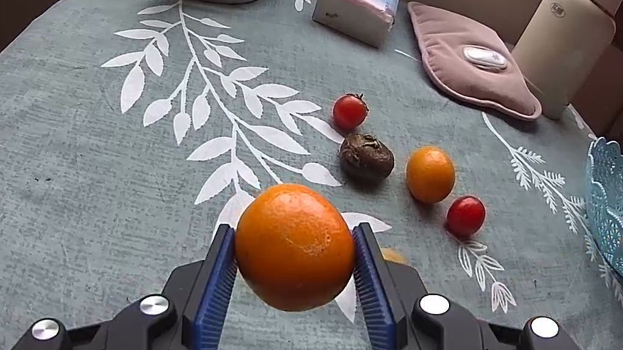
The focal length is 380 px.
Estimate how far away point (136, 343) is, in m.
0.061
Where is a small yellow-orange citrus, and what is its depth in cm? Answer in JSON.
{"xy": [429, 174], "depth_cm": 25.7}
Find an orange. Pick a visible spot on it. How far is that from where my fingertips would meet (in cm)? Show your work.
Where the fingertips would meet: at (293, 235), depth ≈ 13.1 cm
Orange: at (295, 247), depth ≈ 10.4 cm
Forward = object depth - fingertip depth = 10.4 - 13.1 = -2.7 cm
Right of the fingertips ≈ 0.1 cm
Down from the fingertips ≈ -0.4 cm
Distance = sqrt(forward^2 + right^2 + down^2) = sqrt((-2.7)^2 + 0.1^2 + (-0.4)^2) = 2.7 cm
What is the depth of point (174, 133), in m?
0.253
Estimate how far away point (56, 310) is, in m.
0.143
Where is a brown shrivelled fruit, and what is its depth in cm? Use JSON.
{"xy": [366, 158], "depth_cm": 26.2}
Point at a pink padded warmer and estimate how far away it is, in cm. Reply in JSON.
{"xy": [468, 64], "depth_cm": 41.9}
